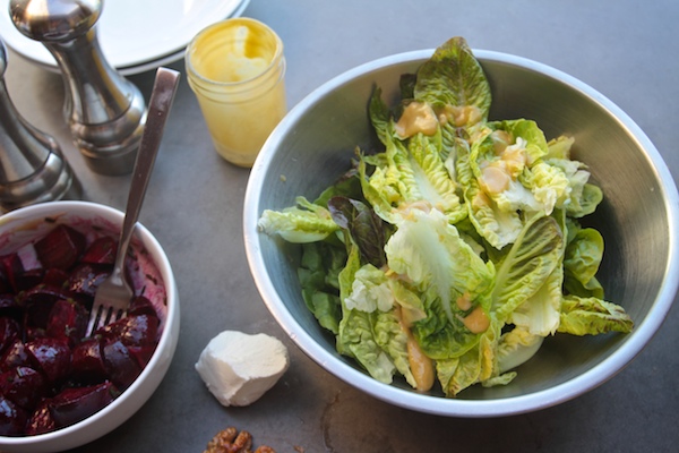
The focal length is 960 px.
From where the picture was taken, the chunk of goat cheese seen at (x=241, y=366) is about 0.555 meters away.
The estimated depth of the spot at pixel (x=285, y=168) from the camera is 0.570 meters.
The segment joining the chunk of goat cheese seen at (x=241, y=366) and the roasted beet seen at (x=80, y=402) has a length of 0.092 meters.
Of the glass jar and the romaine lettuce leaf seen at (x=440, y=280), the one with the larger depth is the glass jar.
